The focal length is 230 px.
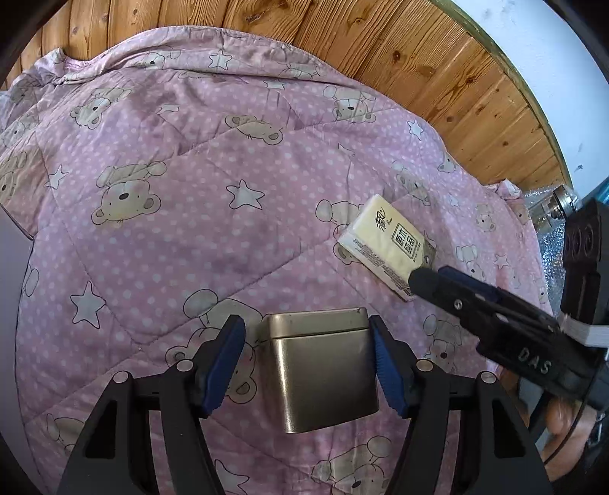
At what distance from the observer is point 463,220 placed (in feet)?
0.869

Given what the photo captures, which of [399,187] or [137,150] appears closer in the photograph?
[137,150]

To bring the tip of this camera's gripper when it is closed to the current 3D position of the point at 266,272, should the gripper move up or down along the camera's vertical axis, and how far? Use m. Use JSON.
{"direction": "up", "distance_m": 0.026}

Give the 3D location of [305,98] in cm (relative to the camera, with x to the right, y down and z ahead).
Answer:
(0.1, -17.4, 21.1)

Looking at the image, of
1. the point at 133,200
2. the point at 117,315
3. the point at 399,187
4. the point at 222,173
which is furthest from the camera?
the point at 399,187

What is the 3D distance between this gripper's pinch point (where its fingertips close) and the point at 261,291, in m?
0.030

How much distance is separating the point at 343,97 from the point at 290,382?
10.98 inches

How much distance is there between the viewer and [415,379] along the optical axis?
0.228ft

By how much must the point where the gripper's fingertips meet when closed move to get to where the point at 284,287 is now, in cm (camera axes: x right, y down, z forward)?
(-1.2, -1.7, 1.2)

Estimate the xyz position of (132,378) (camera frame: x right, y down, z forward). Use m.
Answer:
(-0.066, 0.046, 0.062)

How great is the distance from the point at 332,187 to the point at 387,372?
0.150m

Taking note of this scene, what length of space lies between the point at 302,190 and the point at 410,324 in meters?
0.135

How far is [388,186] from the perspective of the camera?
220 mm

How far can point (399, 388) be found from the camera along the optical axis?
6.9cm

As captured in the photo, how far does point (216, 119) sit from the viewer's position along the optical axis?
170 millimetres

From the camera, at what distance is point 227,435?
0.095 meters

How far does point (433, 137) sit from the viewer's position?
267 millimetres

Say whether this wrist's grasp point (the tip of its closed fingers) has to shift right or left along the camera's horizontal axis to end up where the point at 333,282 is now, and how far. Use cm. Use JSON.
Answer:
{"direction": "right", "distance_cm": 2.0}

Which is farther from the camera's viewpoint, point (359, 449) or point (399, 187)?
point (399, 187)

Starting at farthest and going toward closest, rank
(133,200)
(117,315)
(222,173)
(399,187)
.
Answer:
(399,187), (222,173), (133,200), (117,315)

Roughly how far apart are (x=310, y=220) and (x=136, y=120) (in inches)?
7.18

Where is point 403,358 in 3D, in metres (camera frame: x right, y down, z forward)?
(0.039, 0.040, 0.081)

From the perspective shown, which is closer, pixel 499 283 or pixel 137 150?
pixel 137 150

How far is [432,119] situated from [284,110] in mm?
244

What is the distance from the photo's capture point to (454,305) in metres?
0.112

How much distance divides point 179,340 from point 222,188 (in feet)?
0.345

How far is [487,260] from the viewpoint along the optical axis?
0.255 m
